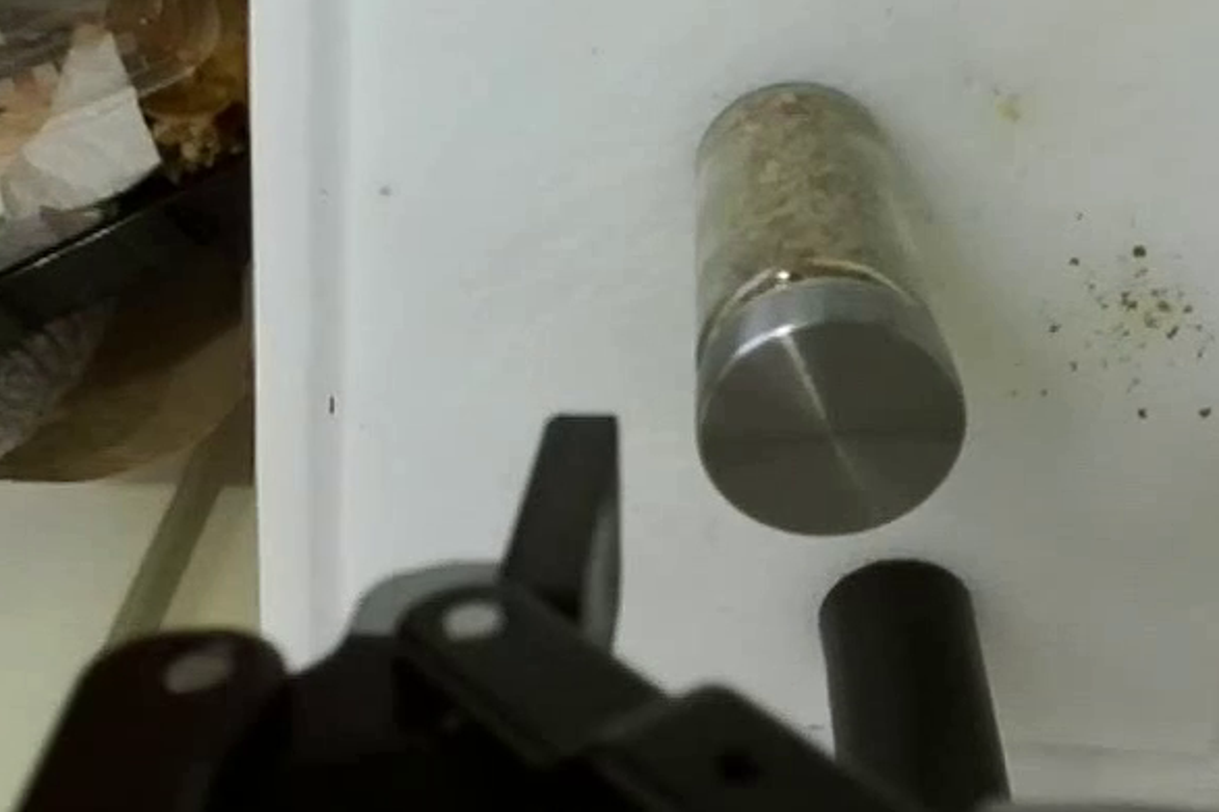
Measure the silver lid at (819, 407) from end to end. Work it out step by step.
True span ≈ 4.3 cm
Endpoints: (698, 407), (964, 407)
Span in the image = 964 - 698 = 266 px
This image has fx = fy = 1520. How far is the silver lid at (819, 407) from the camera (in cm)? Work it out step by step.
Distance from the camera = focal length * true span / span in the image = 1520 * 4.3 / 266 = 24.6 cm
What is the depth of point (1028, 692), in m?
0.419
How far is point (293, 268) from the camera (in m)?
0.344
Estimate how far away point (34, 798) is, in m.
0.095
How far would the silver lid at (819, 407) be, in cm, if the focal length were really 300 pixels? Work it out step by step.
Distance from the camera = focal length * true span / span in the image = 300 * 4.3 / 266 = 4.8 cm
